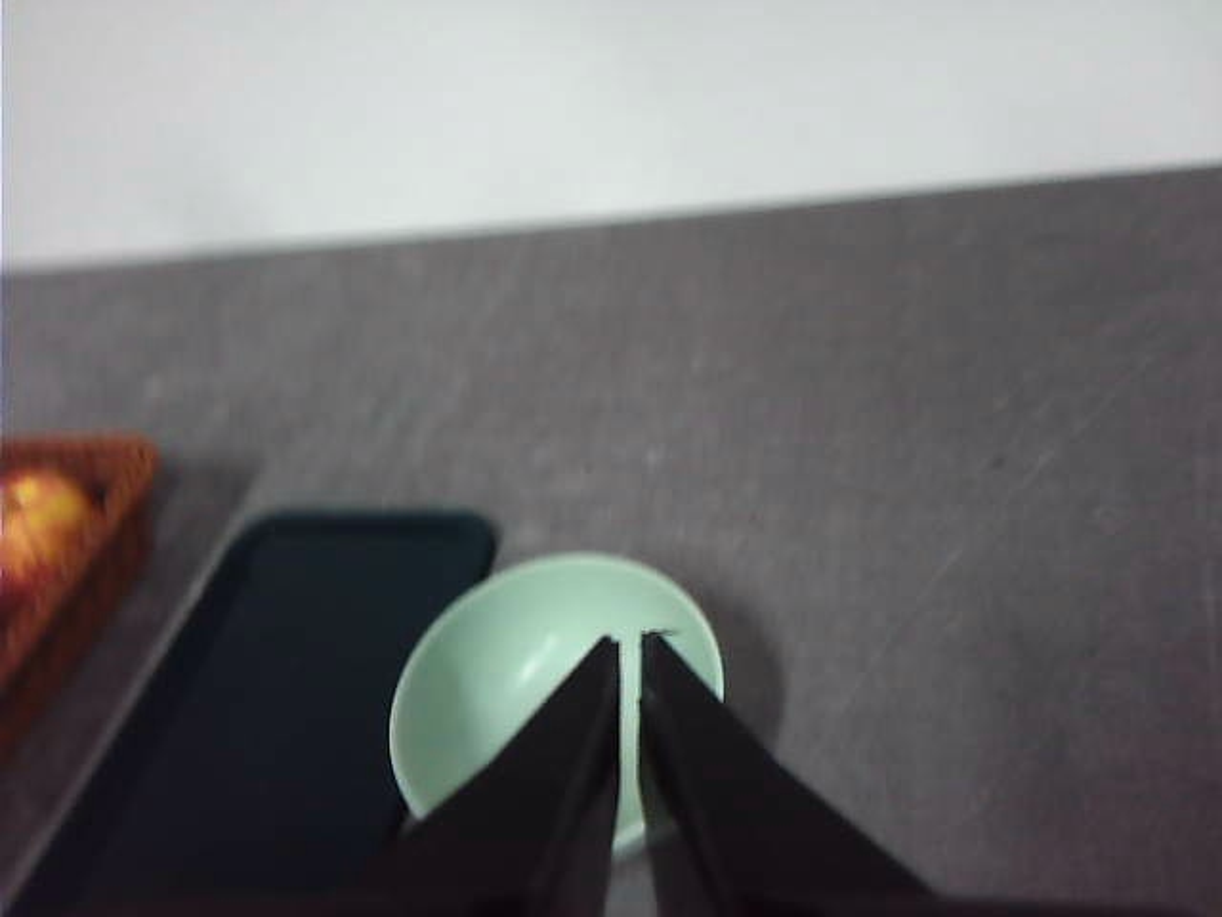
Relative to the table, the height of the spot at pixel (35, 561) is 6.0 centimetres.
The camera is 35.8 centimetres above the table.
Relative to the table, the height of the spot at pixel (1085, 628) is 0.0 centimetres.
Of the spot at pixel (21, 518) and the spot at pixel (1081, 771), the spot at pixel (21, 518) is higher.
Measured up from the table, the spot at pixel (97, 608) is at 1.6 centimetres.
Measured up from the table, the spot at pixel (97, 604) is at 1.9 centimetres.
